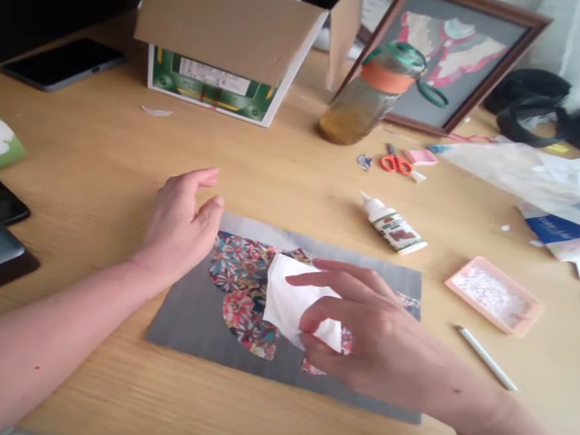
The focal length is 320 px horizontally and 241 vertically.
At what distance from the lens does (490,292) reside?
0.44m

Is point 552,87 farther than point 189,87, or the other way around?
point 552,87

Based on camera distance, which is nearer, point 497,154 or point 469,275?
point 469,275

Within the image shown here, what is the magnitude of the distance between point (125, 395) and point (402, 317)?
0.22 metres

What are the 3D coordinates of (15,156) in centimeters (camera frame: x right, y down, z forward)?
(-27.4, -8.2, 27.7)

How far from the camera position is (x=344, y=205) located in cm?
44.0

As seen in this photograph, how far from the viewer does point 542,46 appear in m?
0.87

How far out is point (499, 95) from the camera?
0.80 meters

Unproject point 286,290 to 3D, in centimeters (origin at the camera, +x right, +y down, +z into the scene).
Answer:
(-0.6, 9.2, 30.2)

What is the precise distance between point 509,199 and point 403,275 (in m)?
0.31

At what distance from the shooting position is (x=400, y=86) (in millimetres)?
446

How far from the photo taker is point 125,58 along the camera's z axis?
1.533 feet

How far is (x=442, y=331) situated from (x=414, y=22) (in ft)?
1.86

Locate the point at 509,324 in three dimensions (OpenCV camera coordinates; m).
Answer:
(0.241, 0.163, 0.414)

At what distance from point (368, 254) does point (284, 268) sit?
0.383 feet

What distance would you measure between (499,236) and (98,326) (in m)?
0.54

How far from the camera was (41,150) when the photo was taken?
0.32 m

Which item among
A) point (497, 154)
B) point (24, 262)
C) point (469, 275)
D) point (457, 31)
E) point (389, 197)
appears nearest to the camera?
point (24, 262)

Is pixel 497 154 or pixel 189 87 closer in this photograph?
pixel 189 87

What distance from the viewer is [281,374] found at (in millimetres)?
265

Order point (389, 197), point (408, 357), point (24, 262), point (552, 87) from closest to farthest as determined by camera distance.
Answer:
1. point (408, 357)
2. point (24, 262)
3. point (389, 197)
4. point (552, 87)

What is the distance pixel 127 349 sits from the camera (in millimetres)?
230

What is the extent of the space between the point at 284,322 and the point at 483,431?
0.14 meters
